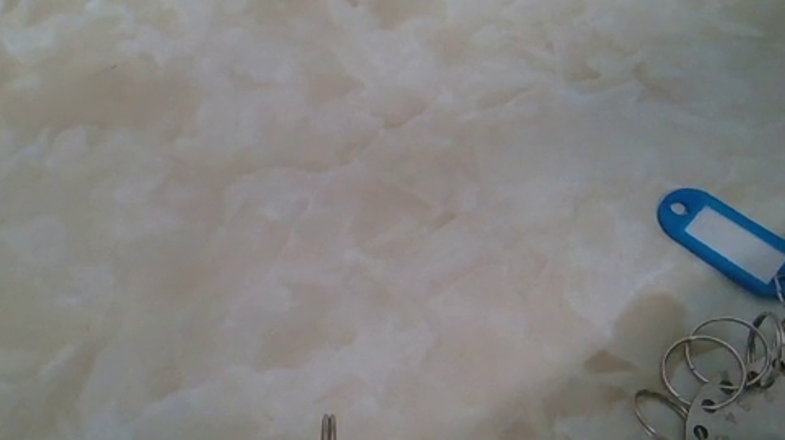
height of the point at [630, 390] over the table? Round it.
about 0 inches
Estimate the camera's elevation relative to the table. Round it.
about 8 inches
